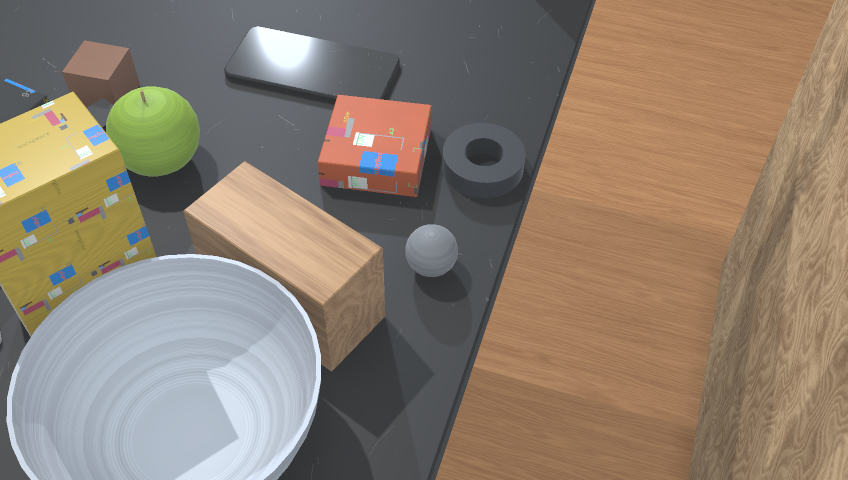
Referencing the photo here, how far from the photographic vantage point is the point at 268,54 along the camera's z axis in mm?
868

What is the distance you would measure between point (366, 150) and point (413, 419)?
9.10 inches

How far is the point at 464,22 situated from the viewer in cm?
91.3

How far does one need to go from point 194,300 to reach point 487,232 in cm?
23.5

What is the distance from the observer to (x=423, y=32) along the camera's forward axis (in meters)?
0.903

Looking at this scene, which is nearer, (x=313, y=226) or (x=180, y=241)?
(x=313, y=226)

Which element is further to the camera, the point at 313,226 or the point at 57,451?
the point at 313,226

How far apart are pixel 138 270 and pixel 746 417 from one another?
790 millimetres

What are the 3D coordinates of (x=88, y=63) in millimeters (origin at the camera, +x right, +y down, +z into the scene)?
(-286, -151, 807)

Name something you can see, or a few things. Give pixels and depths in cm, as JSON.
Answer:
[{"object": "box", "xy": [375, 145], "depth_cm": 76.9}, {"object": "bowl", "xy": [167, 377], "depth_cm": 65.9}]

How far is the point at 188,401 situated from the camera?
650mm

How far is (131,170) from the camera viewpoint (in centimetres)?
76.0

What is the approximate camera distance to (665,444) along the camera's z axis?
4.926 ft

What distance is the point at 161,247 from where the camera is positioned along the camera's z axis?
738mm

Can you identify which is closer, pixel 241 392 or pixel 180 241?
pixel 241 392

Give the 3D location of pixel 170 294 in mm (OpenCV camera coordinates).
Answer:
(-175, 38, 651)

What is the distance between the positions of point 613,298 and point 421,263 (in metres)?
1.038

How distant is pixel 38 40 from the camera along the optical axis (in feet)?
2.917
